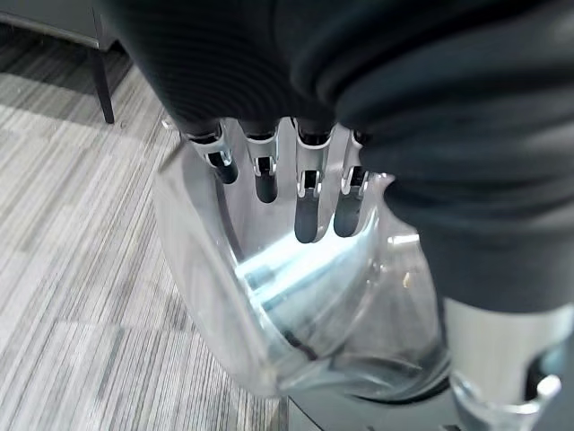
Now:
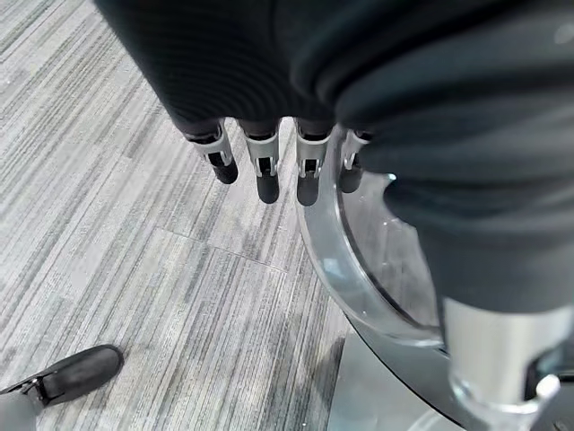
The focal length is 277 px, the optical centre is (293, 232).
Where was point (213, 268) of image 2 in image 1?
[131, 351]
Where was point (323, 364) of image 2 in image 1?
[272, 424]
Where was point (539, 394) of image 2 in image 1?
on the gripper
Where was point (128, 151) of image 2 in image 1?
[21, 244]
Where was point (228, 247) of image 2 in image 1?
[146, 323]
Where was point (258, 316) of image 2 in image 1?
[190, 393]
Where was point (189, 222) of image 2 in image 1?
[98, 306]
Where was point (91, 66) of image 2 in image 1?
out of view
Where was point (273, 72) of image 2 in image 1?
on the gripper
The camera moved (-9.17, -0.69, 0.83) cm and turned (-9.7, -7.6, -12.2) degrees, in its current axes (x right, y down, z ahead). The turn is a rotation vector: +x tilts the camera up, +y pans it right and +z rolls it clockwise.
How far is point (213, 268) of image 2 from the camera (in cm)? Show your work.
In image 1: (131, 351)
Lens distortion: small
Corrected for the turn = (131, 351) rotated by (9.7, 7.6, 12.2) degrees = (169, 265)
Shift in x = 169 - 213 = -44 px
Pixels from centre = 169 - 293 = -124 px
Depth = (focal length × move right - pixels from centre × move ahead) / shift = (277 × (-9.17) - (-124) × 0.83) / (-44) = (-2540.09 - (-102.92)) / (-44) = -2437.17 / (-44) = 55.4 cm
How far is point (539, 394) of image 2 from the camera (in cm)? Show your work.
In image 1: it moves with the camera, so can't triangulate
Depth ≈ 6.9 cm
